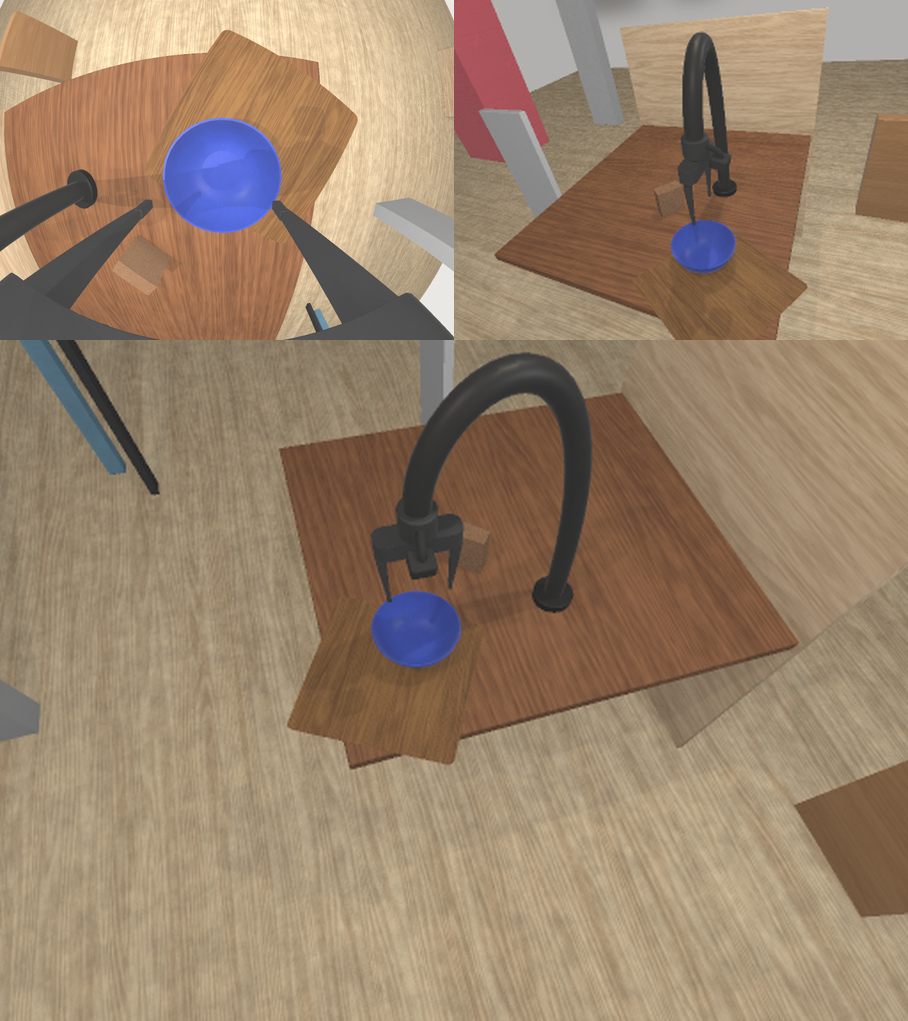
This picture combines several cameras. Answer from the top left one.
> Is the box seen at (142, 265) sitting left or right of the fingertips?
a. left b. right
a
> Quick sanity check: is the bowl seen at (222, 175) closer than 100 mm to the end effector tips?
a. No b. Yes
a
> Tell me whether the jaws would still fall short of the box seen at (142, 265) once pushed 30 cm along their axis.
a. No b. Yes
a
